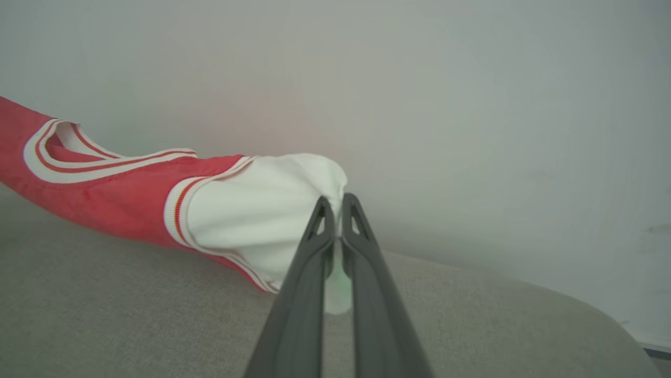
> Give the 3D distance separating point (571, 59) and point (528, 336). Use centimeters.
about 29.2 cm
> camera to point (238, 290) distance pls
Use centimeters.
about 25.6 cm
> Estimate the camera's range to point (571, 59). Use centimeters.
about 25.6 cm
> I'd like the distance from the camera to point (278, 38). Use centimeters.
about 29.8 cm
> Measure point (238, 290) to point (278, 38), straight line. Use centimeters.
about 28.4 cm
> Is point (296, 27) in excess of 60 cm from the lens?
no
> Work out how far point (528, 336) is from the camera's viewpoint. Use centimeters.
about 25.0 cm
